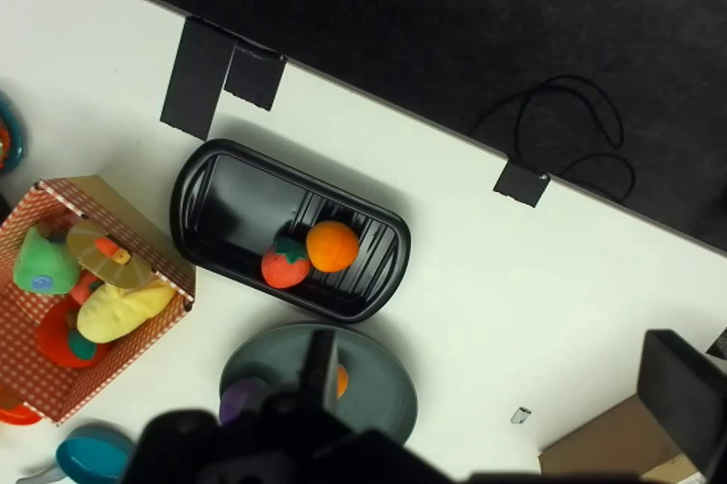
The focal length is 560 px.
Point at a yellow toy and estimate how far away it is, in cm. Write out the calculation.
Pixel: (118, 308)
Edges: (79, 333), (159, 280)
Size in pixels = √((159 - 79)² + (333 - 280)²) = 96 px
Real size ≈ 10.6 cm
Distance from the camera = focal length · real size / size in pixels = 560 · 10.6 / 96 = 61.8 cm
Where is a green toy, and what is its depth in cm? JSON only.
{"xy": [47, 266], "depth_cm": 57.1}
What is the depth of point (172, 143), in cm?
58.5
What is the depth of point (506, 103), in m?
1.306
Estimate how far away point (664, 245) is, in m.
0.609
